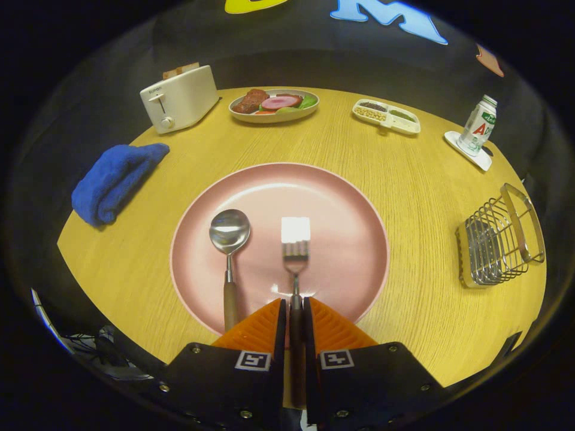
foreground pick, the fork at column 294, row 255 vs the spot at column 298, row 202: the fork at column 294, row 255
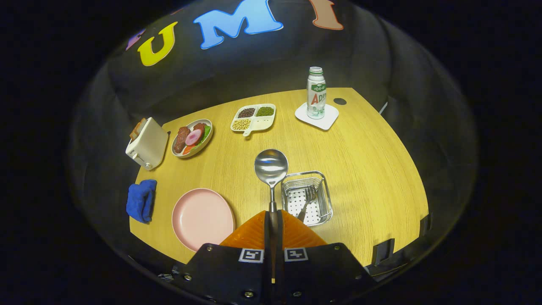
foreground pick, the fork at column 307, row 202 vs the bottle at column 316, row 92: the fork
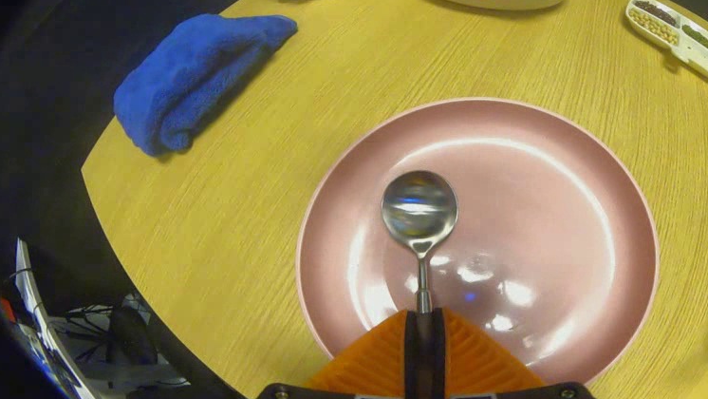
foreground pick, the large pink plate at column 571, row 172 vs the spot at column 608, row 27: the large pink plate at column 571, row 172
